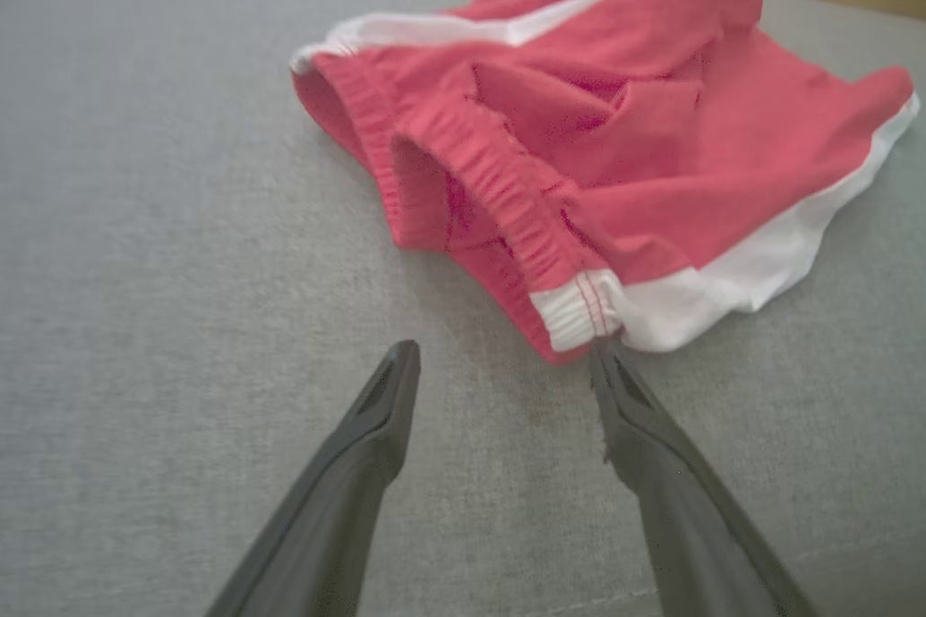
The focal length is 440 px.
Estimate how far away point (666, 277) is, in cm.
13.9
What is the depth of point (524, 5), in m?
0.20
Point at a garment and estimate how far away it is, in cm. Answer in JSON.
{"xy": [607, 148], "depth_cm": 15.5}
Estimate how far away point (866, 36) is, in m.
0.33
